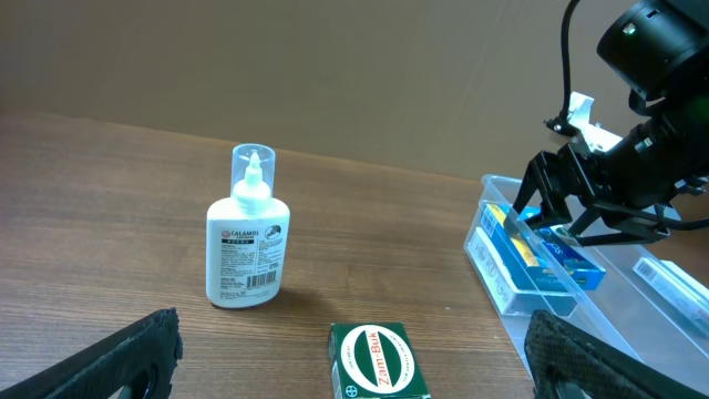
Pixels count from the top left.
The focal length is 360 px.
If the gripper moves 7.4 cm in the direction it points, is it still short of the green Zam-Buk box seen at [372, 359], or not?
Yes.
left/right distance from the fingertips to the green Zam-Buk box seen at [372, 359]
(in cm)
Right 1.4 cm.
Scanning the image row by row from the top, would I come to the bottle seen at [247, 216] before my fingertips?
Yes.
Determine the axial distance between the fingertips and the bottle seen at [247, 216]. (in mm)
159 mm.
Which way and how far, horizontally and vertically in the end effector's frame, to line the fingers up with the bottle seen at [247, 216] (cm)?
Left 7.8 cm, then down 5.4 cm.
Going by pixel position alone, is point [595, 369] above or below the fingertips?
Below.
